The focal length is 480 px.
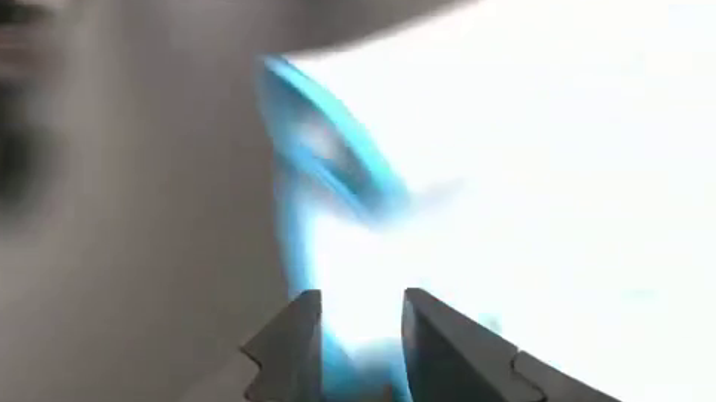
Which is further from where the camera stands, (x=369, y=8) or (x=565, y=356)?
(x=369, y=8)

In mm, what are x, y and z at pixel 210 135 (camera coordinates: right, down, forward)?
(-53, -23, 170)

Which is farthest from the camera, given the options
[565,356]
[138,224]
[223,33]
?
[223,33]

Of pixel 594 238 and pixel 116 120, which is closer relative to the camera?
pixel 594 238

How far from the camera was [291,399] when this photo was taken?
59 mm

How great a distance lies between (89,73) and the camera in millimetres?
188

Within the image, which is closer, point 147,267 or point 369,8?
point 147,267

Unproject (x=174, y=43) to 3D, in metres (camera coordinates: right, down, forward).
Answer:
(-0.075, -0.064, 0.193)

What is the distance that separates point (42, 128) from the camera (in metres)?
0.17

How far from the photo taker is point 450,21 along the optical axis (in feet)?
0.61

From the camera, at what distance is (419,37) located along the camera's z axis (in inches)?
7.18

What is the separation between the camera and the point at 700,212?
14.8cm

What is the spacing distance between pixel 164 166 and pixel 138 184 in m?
0.01

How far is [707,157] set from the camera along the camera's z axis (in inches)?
6.18

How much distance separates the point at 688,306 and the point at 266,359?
121mm

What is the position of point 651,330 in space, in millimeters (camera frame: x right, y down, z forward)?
(76, 34, 131)

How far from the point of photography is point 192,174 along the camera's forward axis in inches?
6.40

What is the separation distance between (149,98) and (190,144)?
0.03m

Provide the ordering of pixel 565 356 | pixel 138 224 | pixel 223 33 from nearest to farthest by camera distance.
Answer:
pixel 565 356
pixel 138 224
pixel 223 33

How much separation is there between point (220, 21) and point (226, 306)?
0.12m

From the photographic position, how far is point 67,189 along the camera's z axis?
16.2 cm

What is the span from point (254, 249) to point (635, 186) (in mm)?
117

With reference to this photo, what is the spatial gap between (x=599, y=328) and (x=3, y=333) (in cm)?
17.4
